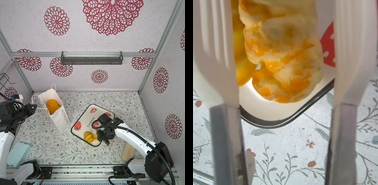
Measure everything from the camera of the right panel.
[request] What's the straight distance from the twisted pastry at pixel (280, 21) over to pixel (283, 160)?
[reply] Measured point to point, the twisted pastry at pixel (280, 21) and pixel (283, 160) are 15.8 centimetres apart.
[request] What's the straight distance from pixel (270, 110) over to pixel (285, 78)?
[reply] Measured point to point, pixel (270, 110) and pixel (285, 78) are 6.3 centimetres apart.
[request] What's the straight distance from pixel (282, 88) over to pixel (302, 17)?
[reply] Measured point to point, pixel (282, 88) and pixel (302, 17) are 5.0 centimetres apart.
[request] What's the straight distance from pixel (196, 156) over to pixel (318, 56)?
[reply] Measured point to point, pixel (196, 156) and pixel (318, 56) are 21.7 centimetres apart.
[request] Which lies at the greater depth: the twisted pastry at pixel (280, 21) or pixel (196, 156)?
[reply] Of the twisted pastry at pixel (280, 21) and pixel (196, 156), the one with the larger depth is pixel (196, 156).
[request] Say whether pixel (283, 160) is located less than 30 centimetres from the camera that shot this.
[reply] Yes
